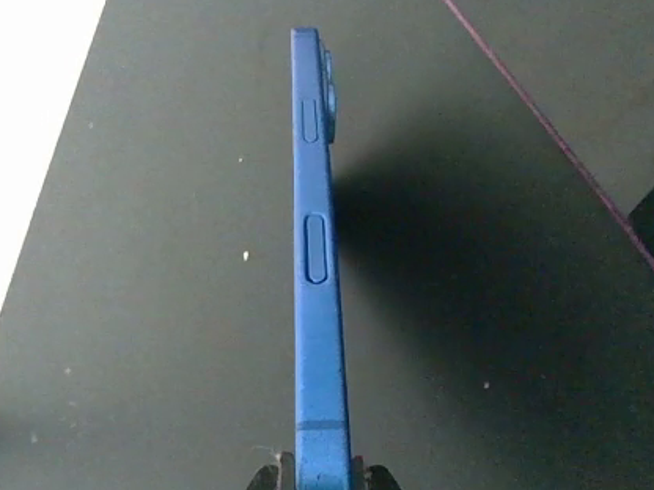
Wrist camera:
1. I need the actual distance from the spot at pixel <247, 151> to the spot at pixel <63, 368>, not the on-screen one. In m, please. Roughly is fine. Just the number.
0.25
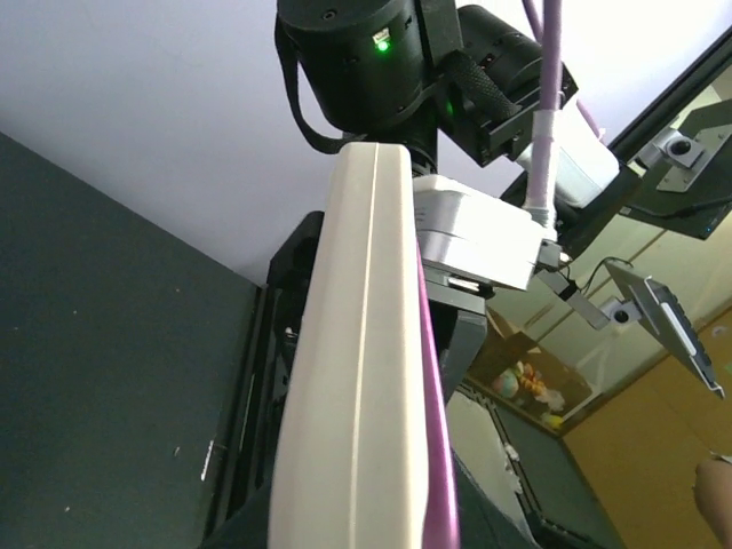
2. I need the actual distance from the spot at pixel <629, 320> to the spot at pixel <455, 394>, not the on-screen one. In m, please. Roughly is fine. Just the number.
0.35
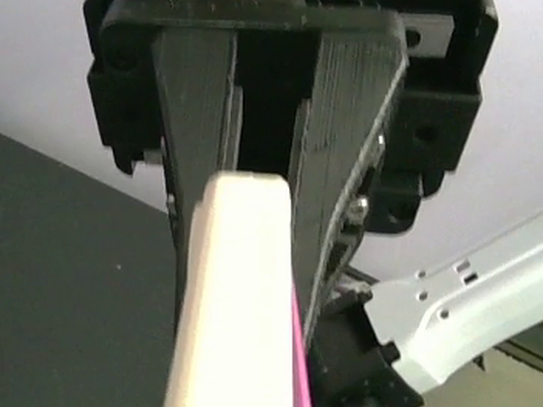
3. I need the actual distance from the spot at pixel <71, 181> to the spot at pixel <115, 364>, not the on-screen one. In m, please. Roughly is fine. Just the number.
0.23
